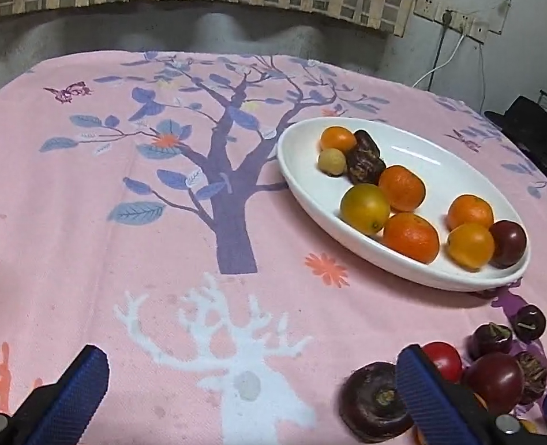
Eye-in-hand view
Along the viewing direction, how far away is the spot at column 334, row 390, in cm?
17.0 centimeters

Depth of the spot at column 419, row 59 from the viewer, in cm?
108.6 centimeters

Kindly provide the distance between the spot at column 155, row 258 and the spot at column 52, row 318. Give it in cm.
7.6 centimeters

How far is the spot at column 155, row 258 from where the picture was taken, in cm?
21.6 centimeters

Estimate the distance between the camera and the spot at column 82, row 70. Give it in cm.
45.2 centimeters

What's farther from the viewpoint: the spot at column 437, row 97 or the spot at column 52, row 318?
The spot at column 437, row 97

